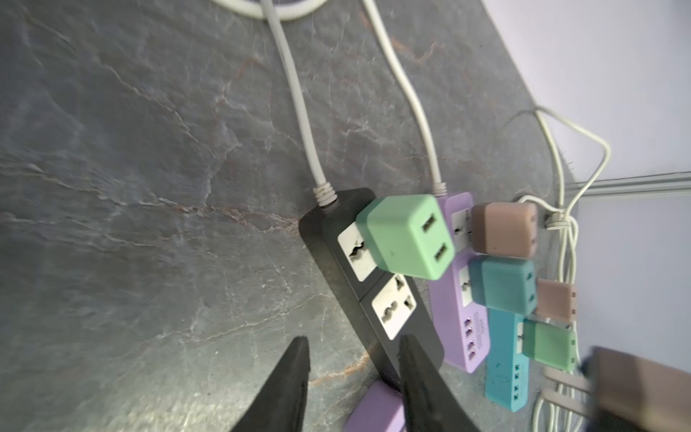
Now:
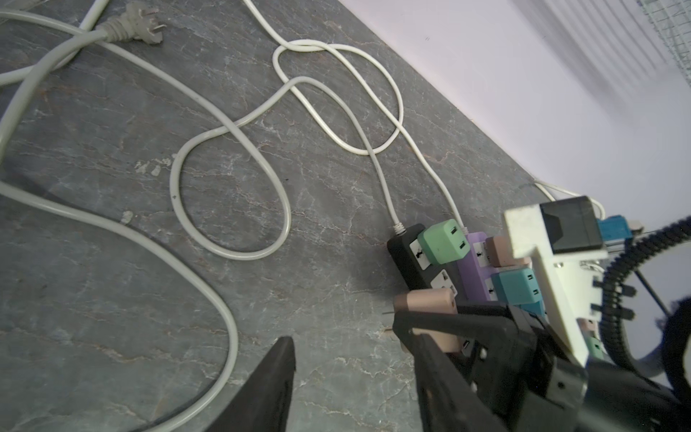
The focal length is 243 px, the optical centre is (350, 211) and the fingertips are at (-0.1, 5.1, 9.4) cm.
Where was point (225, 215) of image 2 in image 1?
out of view
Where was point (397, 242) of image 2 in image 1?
[317, 227]
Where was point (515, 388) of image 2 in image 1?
out of view
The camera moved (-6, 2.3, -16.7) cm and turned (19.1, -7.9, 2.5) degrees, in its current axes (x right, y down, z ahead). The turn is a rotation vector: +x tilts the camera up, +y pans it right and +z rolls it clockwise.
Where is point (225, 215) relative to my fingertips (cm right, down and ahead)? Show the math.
Match in image 1: out of view, so can't triangulate
Estimated depth ≈ 24.2 cm
Right of the camera = (x - centre x) × depth / focal length = (225 - 350) × 24.2 / 243 = -12.4 cm
Down from the camera = (y - centre y) × depth / focal length = (215 - 211) × 24.2 / 243 = 0.4 cm
Offset = (right, down, depth) - fingertips = (-12.4, 0.4, 24.2) - (-0.1, 5.1, 9.4) = (-12.3, -4.7, 14.8) cm
Between the fingers? no
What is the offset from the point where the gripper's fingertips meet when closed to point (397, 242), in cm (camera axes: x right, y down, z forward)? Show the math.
Match in image 1: (317, 227)
Lens distortion: small
With the camera's turn undone = (317, 227) rotated by (-19.1, 7.9, -2.5) degrees = (352, 314)
Disparity in y = 314 - 242 = 72 px
Pixels from centre = 314 - 211 = 103 px
Depth = (focal length × move down - pixels from centre × move ahead) / disparity = (243 × 2.3 - 103 × (-16.7)) / 72 = (558.9 - (-1720.1)) / 72 = 2279 / 72 = 31.7 cm
Right of the camera ≈ 6.1 cm
Down from the camera ≈ 3.8 cm
Offset = (right, down, depth) - fingertips = (6.1, 3.8, 31.7) - (-0.1, 5.1, 9.4) = (6.2, -1.3, 22.3) cm
Between the fingers? no
